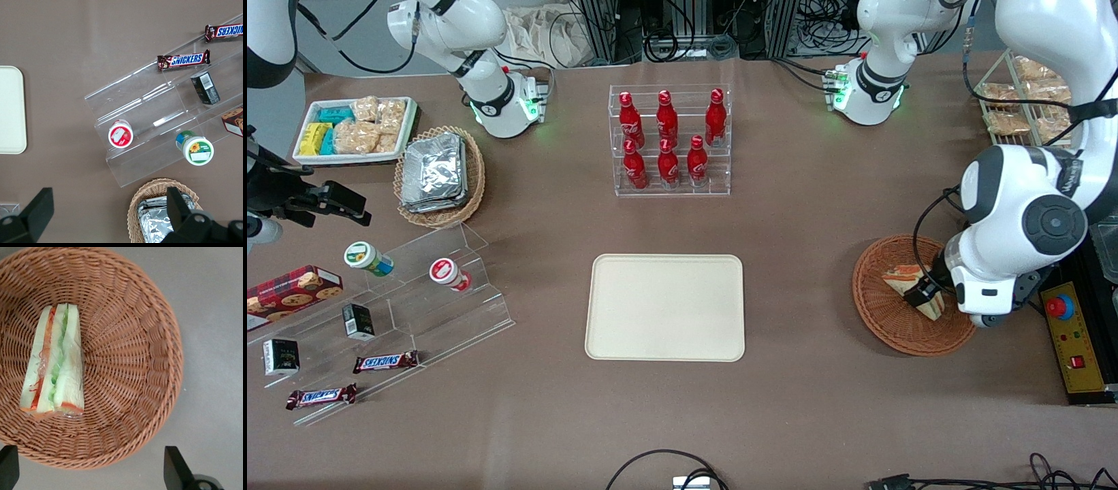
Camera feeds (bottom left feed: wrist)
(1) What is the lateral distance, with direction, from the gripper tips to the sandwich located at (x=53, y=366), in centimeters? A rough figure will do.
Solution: 5 centimeters left
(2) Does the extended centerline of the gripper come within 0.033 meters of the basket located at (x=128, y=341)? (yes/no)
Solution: No
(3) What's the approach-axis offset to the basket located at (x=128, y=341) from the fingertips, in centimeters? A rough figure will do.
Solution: About 19 centimeters
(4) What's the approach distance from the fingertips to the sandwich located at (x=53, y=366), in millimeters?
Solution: About 116 millimeters
